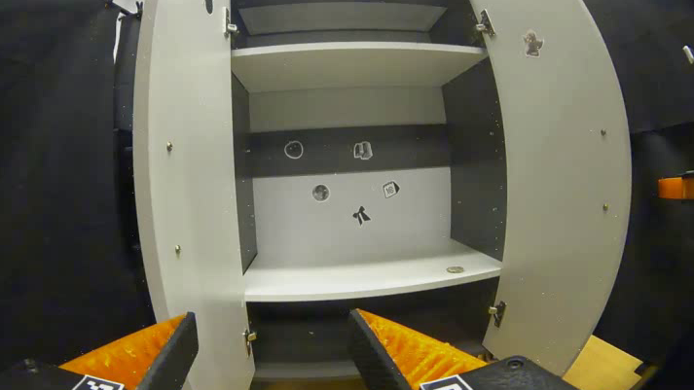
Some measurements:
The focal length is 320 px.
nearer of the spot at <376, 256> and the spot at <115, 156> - The spot at <376, 256>.
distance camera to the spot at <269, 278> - 20.4 in.
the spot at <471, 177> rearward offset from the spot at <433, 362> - 21.3 in.
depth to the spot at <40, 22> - 16.1 in.
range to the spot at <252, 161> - 26.3 in.
